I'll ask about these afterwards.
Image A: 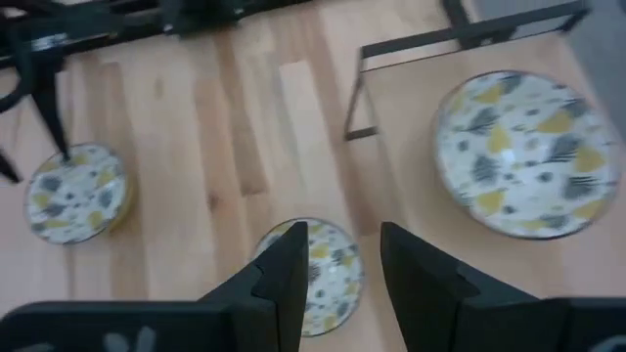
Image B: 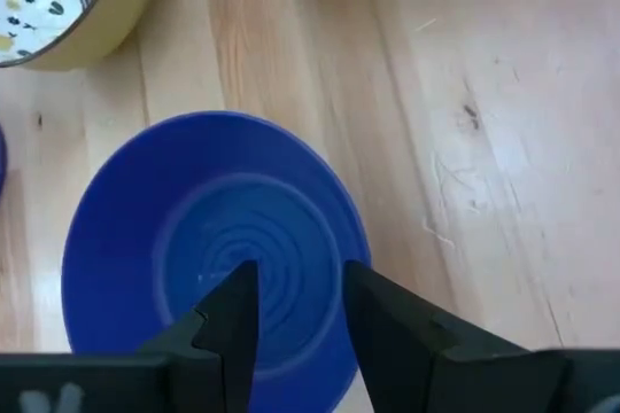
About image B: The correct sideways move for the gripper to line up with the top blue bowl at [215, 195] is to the left.
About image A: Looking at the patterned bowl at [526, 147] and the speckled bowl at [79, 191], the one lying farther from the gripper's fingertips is the speckled bowl.
